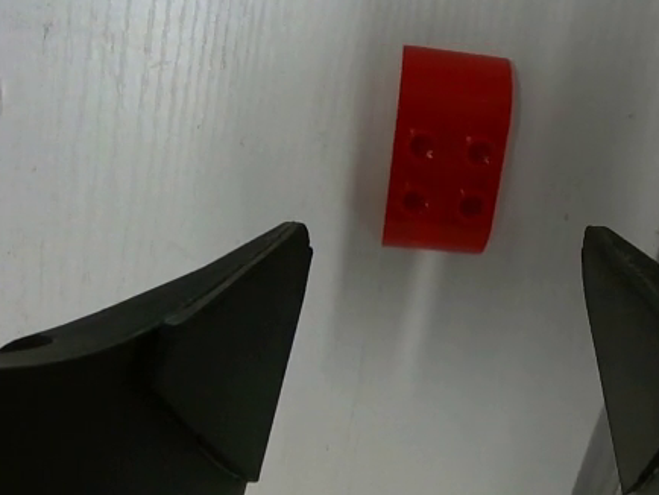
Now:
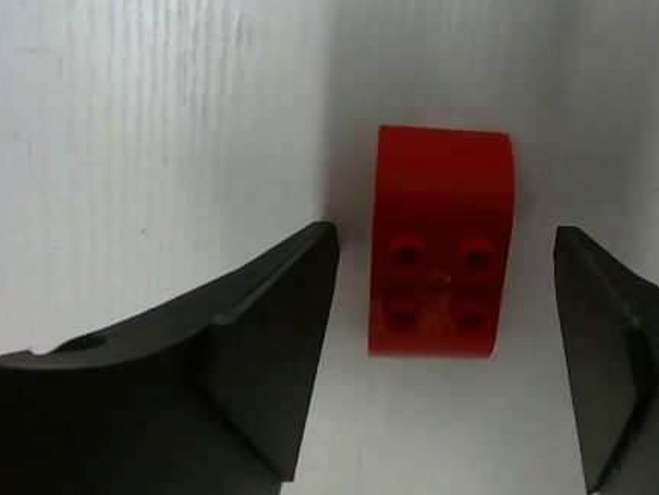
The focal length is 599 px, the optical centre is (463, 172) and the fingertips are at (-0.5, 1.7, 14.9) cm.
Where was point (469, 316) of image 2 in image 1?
[471, 200]
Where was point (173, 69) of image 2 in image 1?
out of view
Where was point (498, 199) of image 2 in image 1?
[499, 110]
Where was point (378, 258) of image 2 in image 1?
[399, 146]
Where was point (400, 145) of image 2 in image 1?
[420, 61]
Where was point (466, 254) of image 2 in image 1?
[471, 147]
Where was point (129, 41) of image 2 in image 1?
out of view
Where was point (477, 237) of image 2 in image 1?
[480, 135]
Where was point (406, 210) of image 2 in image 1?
[423, 111]
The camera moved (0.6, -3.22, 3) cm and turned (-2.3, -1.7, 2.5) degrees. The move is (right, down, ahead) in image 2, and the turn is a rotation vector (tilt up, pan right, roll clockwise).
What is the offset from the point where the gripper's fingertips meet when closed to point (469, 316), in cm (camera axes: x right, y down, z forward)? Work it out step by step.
Same point in image 1: (471, 200)
Lens distortion: small
With the camera's turn undone = (471, 200) rotated by (2.3, 1.7, -2.5) degrees = (489, 175)
Parallax in y = 175 - 316 = -141 px
Pixels from centre = 175 - 172 = 3 px
Depth = (focal length · move down - pixels from centre · move ahead) / parallax = (599 · (-3.22) - 3 · 3) / (-141) = (-1928.78 - 9) / (-141) = -1937.78 / (-141) = 13.7 cm
Right of the camera = (x - centre x) · depth / focal length = (469 - 463) · 13.7 / 599 = 0.1 cm
Down from the camera = (y - centre y) · depth / focal length = (316 - 172) · 13.7 / 599 = 3.3 cm
From the fingertips = (right, down, depth) - fingertips = (0.1, 3.3, 13.7) - (-0.5, 1.7, 14.9) = (0.6, 1.6, -1.2) cm
Would closing now pinch that exact spot? yes
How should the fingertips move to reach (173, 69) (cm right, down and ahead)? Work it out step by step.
Same point in image 1: out of view, so can't triangulate
Depth ≈ 13.3 cm
Right of the camera = (x - centre x) · depth / focal length = (173 - 463) · 13.3 / 599 = -6.4 cm
Down from the camera = (y - centre y) · depth / focal length = (69 - 172) · 13.3 / 599 = -2.3 cm
From the fingertips = (right, down, depth) - fingertips = (-6.4, -2.3, 13.3) - (-0.5, 1.7, 14.9) = (-5.9, -4.0, -1.6) cm
Would closing now pinch that exact spot? no
